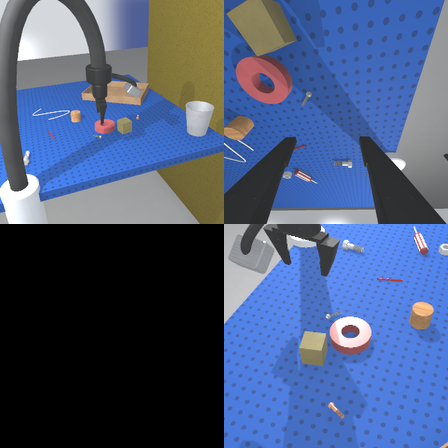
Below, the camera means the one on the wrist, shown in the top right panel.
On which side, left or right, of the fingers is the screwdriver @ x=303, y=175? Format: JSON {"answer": "left"}
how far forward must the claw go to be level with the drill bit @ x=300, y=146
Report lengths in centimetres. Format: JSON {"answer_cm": 10.0}
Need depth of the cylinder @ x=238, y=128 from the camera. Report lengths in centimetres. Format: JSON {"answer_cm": 20.3}
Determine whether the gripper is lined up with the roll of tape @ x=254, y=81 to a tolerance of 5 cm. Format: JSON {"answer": false}
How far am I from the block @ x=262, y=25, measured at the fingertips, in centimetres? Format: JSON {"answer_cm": 12.4}
